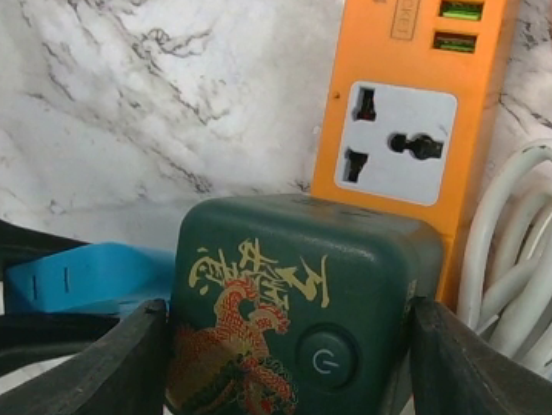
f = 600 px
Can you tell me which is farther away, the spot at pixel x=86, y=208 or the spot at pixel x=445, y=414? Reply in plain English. Seen from the camera, of the spot at pixel x=86, y=208 and the spot at pixel x=445, y=414 the further one is the spot at pixel x=86, y=208.
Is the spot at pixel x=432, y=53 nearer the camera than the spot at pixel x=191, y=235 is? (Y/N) N.
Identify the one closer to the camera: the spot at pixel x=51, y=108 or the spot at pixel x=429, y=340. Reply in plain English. In this photo, of the spot at pixel x=51, y=108 and the spot at pixel x=429, y=340, the one closer to the camera is the spot at pixel x=429, y=340.
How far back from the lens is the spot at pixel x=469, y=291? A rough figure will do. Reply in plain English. Judging by eye, the spot at pixel x=469, y=291 is 177 millimeters from the camera.
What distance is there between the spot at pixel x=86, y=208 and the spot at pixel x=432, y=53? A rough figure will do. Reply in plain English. distance from the spot at pixel x=86, y=208 to the spot at pixel x=432, y=53 is roughly 164 millimeters
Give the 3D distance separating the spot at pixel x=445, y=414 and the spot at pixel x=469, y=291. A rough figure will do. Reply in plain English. Going straight from the spot at pixel x=445, y=414 to the spot at pixel x=469, y=291 covers 83 millimeters.
